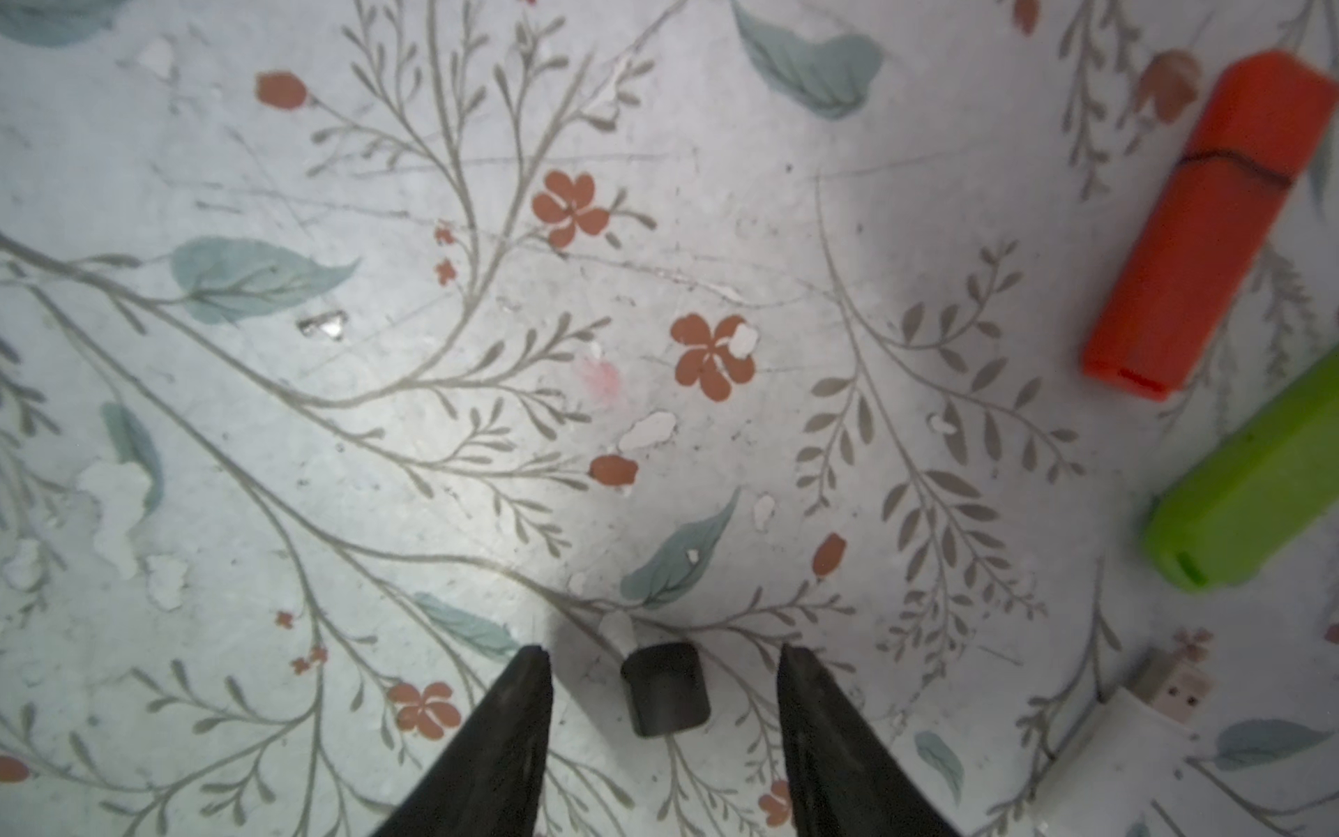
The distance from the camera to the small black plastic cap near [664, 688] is 9.8cm.
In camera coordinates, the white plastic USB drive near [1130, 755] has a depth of 10.6cm.
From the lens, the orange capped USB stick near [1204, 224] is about 8.3cm away.
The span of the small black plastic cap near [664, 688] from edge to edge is 1.6cm.
